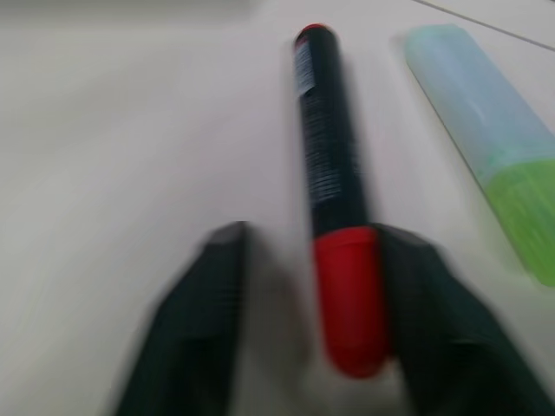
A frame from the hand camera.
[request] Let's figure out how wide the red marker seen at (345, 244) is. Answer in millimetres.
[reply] 14 mm
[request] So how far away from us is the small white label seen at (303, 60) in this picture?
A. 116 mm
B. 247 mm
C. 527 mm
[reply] A. 116 mm
